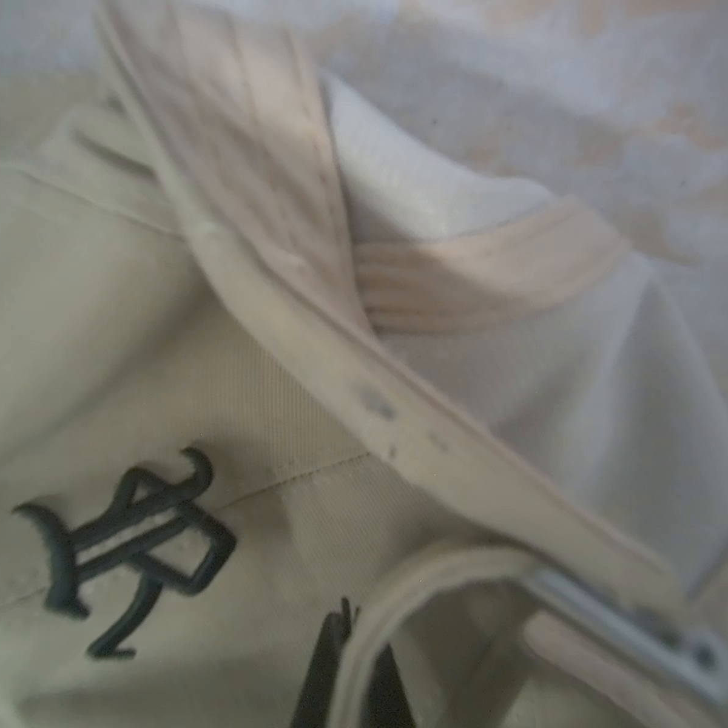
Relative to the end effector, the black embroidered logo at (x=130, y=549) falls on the left.
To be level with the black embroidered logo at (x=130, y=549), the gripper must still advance 0.017 metres.
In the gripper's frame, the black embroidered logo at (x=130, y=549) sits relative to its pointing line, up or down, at 0.003 metres up.
